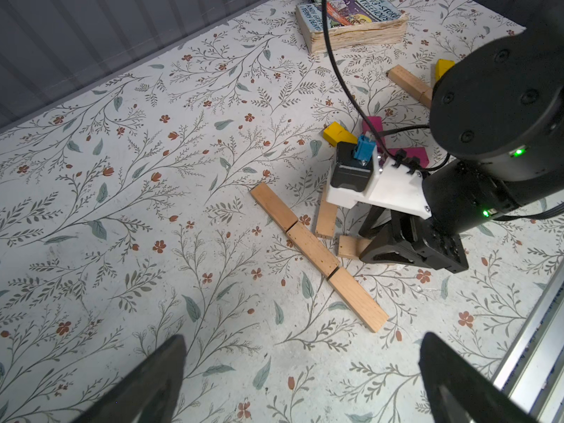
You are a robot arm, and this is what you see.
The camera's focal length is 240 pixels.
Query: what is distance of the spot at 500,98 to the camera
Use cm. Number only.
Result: 10.5
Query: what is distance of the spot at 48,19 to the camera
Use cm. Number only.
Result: 40.0
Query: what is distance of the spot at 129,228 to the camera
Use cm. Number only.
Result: 34.2
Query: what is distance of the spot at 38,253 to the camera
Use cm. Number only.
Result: 33.5
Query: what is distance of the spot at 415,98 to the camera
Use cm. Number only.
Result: 40.7
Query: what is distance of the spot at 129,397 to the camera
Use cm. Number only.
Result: 6.9
